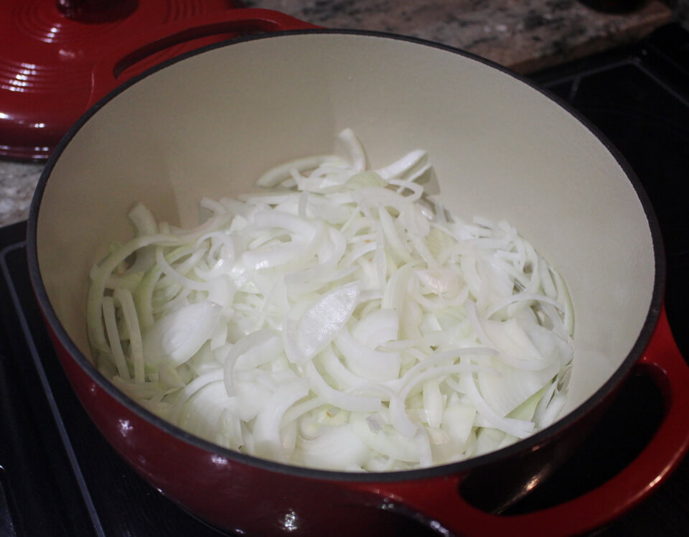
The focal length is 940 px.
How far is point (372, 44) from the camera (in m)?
0.501
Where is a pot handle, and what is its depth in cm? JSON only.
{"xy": [179, 36], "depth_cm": 48.9}
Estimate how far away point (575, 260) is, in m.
0.492
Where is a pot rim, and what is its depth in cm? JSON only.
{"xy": [324, 472], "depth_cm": 33.8}
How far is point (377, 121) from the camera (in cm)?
53.7
